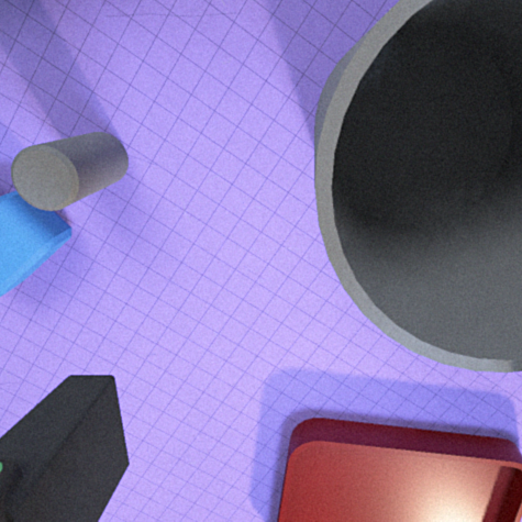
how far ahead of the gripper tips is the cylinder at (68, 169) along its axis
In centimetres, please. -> approx. 6.1 cm
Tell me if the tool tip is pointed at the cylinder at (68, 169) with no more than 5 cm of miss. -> no
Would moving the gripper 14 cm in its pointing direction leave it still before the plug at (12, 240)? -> no
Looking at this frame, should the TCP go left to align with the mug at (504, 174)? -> no
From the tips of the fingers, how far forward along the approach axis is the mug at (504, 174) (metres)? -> approx. 0.100 m
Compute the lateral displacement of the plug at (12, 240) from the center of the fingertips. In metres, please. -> 0.114 m left
